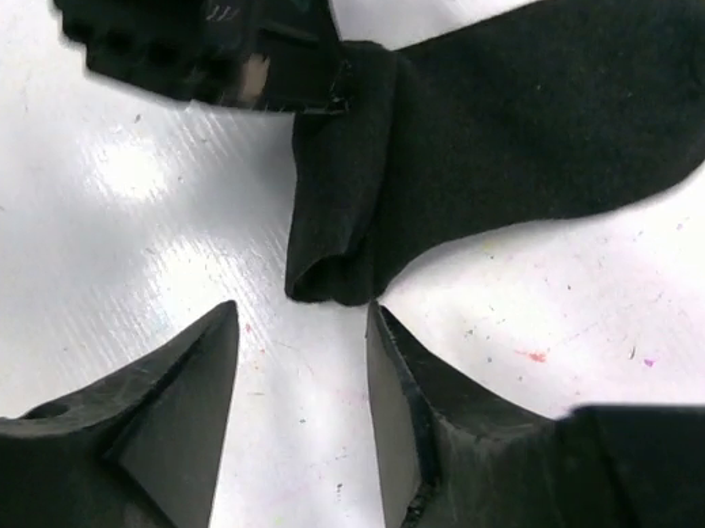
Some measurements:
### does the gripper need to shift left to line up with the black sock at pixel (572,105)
no

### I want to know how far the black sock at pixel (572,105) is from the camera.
20.9 centimeters

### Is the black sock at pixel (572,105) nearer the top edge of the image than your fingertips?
yes

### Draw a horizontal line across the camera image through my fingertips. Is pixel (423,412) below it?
yes

